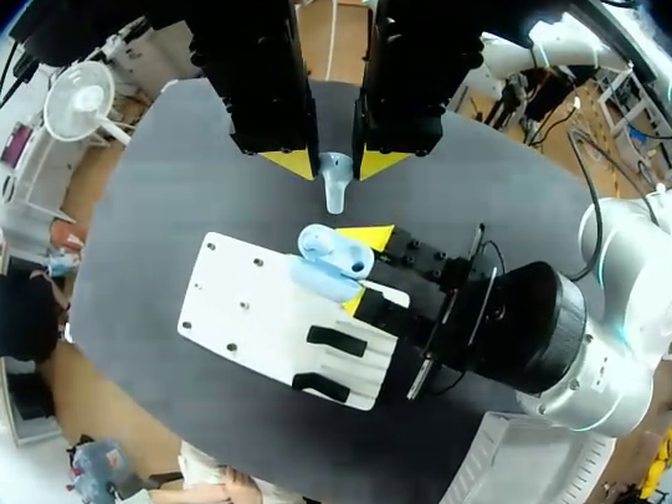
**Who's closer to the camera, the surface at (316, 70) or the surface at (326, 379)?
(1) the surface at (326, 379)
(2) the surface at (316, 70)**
(1)

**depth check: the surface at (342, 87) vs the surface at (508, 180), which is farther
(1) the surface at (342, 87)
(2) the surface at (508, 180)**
(1)

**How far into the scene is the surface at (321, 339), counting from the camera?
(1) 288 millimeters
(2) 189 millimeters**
(1)

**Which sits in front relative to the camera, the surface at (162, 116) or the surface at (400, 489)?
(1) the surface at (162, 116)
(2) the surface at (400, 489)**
(2)

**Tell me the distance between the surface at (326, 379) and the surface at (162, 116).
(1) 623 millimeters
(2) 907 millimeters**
(1)

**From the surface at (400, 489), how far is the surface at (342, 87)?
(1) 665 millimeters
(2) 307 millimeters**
(1)

